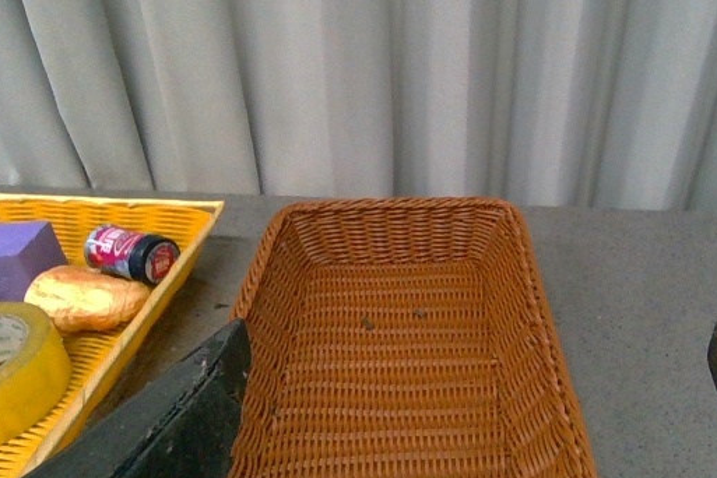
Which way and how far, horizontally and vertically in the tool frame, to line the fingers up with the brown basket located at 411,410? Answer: 1.7 centimeters left; 25.9 centimeters down.
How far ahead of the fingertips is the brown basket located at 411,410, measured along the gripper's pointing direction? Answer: 19.9 centimeters.
